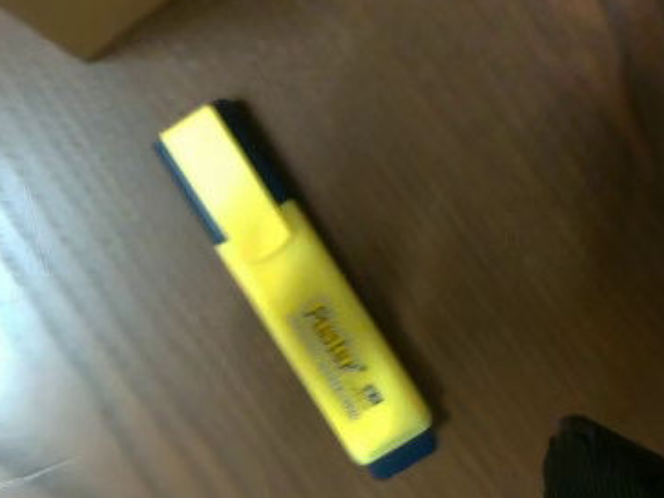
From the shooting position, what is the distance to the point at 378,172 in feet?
0.577

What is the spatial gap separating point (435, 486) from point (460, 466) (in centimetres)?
1.0

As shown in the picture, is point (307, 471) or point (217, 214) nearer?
point (217, 214)

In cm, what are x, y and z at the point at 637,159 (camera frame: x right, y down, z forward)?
(8.8, -2.6, 18.5)

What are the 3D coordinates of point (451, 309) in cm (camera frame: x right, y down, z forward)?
(3.5, 1.8, 18.3)

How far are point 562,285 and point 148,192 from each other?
12.6 centimetres

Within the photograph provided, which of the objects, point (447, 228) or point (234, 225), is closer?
point (234, 225)

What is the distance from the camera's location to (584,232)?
18.5 cm

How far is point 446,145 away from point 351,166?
0.092 ft

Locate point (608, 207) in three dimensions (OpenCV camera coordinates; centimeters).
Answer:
(8.0, -1.2, 18.5)

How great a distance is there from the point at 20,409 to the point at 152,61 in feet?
0.369

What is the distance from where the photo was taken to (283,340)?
0.167 m

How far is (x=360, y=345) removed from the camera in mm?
168

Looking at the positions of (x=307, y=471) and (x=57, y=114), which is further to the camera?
(x=307, y=471)

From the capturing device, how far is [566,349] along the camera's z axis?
189mm

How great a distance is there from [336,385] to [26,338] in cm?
9.4

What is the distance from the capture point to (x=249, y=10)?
166mm

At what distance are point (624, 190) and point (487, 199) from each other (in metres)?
0.040

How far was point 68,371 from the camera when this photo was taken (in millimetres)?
171

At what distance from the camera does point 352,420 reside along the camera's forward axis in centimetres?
17.1

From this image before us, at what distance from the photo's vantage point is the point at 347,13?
16.9 cm
